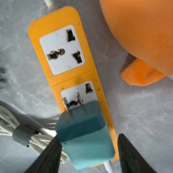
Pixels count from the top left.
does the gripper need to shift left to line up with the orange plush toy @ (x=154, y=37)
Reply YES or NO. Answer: NO.
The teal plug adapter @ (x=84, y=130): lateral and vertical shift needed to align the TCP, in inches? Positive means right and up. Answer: (-0.1, 0.9)
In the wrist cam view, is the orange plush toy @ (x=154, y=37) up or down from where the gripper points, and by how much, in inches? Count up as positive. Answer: 3.3
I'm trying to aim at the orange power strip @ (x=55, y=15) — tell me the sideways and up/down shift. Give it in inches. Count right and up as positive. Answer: (-1.1, 3.9)
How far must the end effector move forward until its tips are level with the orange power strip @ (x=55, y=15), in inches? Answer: 1.5
